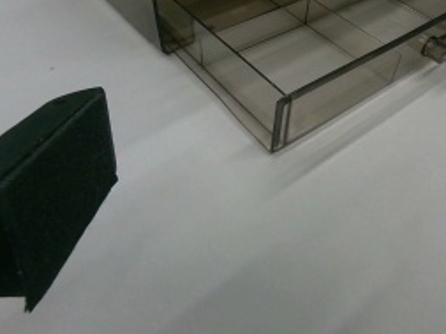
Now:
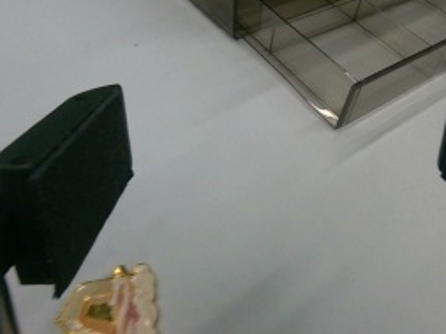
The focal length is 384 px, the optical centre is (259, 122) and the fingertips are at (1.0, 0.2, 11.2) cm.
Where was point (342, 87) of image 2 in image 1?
[271, 103]
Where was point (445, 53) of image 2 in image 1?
[404, 55]
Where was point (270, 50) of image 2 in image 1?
[202, 64]
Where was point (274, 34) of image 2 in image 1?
[201, 46]
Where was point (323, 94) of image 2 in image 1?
[257, 112]
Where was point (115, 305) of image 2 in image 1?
out of view
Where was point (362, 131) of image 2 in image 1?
[305, 153]
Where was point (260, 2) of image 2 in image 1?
[184, 11]
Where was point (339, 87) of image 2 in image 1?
[268, 103]
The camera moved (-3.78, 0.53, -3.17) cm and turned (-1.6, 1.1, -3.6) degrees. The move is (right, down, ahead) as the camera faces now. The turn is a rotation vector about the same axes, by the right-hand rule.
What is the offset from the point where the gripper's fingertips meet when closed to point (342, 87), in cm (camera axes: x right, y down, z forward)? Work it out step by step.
Same point in image 1: (271, 103)
Lens distortion: small
Without the rotation = (271, 103) rotated by (1.6, -1.1, 3.6) degrees = (265, 93)
Shift in x = 265 - 342 = -77 px
Pixels from centre = 265 - 259 = 6 px
Depth = (focal length * move right - pixels from centre * move ahead) / shift = (384 * (-3.78) - 6 * (-3.17)) / (-77) = (-1451.52 - (-19.02)) / (-77) = -1432.5 / (-77) = 18.6 cm
Right of the camera = (x - centre x) * depth / focal length = (342 - 259) * 18.6 / 384 = 4.0 cm
Down from the camera = (y - centre y) * depth / focal length = (87 - 122) * 18.6 / 384 = -1.7 cm
From the fingertips = (right, down, depth) - fingertips = (4.0, -1.7, 18.6) - (1.0, 0.2, 11.2) = (3.0, -1.9, 7.4) cm
Is that point where the fingertips would close? no
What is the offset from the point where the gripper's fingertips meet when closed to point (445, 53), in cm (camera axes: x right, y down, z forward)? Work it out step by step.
Same point in image 1: (404, 55)
Lens distortion: small
Without the rotation = (404, 55) rotated by (1.6, -1.1, 3.6) degrees = (401, 53)
Shift in x = 401 - 445 = -44 px
Pixels from centre = 401 - 259 = 142 px
Depth = (focal length * move right - pixels from centre * move ahead) / shift = (384 * (-3.78) - 142 * (-3.17)) / (-44) = (-1451.52 - (-450.14)) / (-44) = -1001.38 / (-44) = 22.8 cm
Right of the camera = (x - centre x) * depth / focal length = (445 - 259) * 22.8 / 384 = 11.0 cm
Down from the camera = (y - centre y) * depth / focal length = (53 - 122) * 22.8 / 384 = -4.1 cm
From the fingertips = (right, down, depth) - fingertips = (11.0, -4.1, 22.8) - (1.0, 0.2, 11.2) = (10.0, -4.3, 11.6) cm
Is that point where the fingertips would close? no
